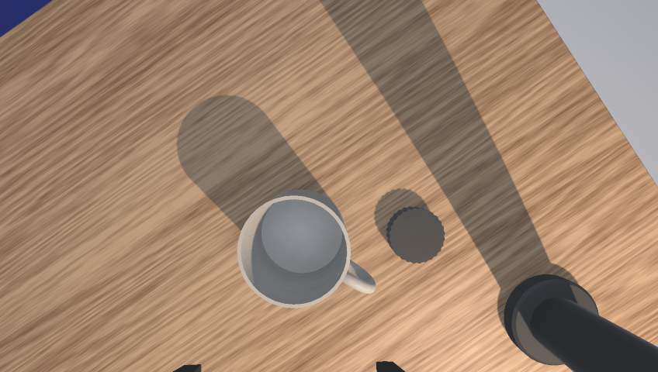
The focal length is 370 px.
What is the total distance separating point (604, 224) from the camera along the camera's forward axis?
0.389 metres

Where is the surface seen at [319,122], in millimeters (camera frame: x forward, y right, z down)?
(384, -10, -66)

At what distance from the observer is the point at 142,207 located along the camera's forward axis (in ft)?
1.270

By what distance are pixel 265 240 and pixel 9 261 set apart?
27.2cm

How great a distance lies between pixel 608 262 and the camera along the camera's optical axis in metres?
0.391

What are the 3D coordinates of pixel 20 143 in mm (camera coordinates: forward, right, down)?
(384, -322, -44)

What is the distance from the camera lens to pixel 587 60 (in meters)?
1.225

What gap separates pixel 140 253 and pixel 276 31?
0.273 metres

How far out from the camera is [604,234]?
0.390 meters

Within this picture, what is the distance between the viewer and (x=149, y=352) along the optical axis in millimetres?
393

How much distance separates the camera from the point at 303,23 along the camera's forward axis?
38.0cm

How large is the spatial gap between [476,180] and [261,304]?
0.861 feet

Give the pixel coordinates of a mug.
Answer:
(298,251)

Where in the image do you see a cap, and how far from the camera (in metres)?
(415, 234), 0.368 metres

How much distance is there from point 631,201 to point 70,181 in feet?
1.935

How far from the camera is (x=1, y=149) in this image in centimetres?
38.4
